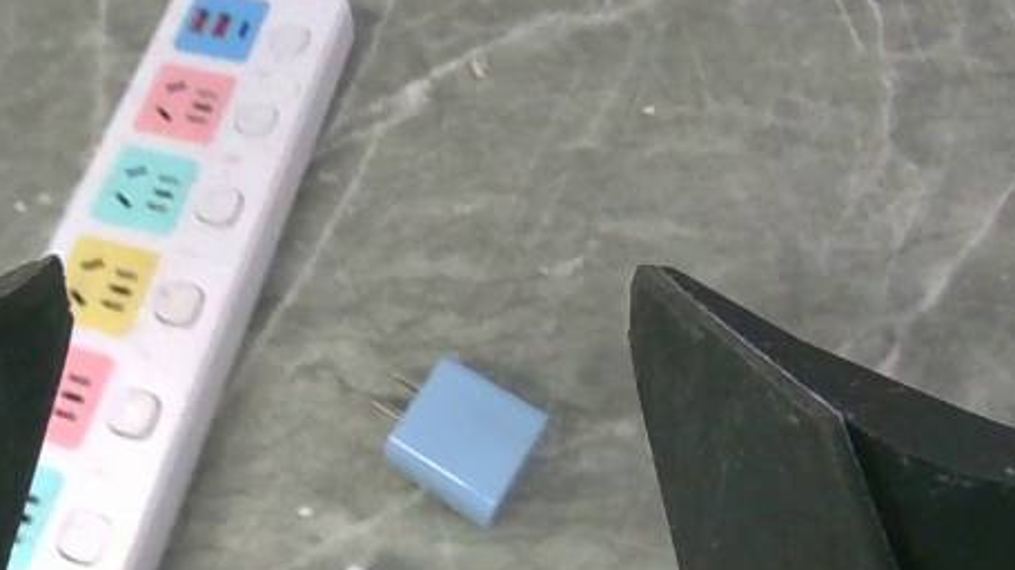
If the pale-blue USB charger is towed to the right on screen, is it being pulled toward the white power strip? no
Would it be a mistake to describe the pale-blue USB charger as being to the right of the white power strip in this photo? no
